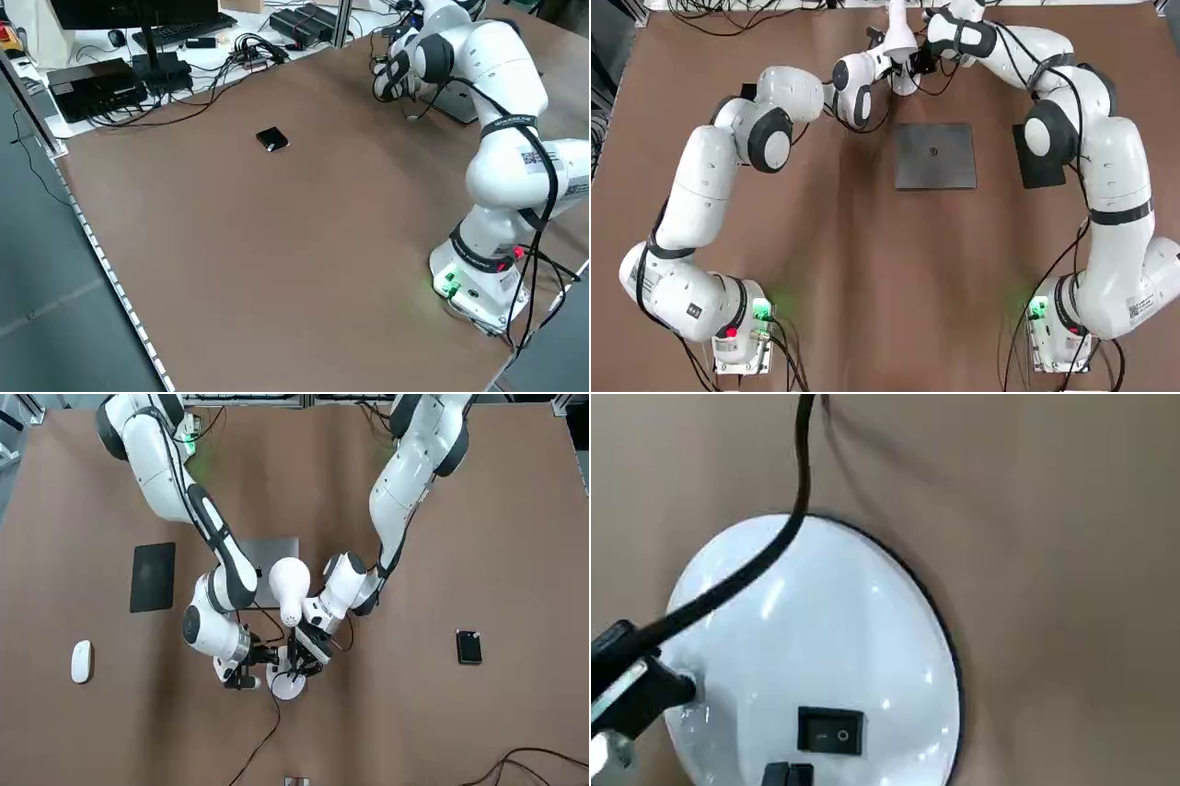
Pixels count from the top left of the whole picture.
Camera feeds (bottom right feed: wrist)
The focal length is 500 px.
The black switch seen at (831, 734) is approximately 1.7 centimetres in width.
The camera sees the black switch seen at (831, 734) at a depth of 18.0 centimetres.
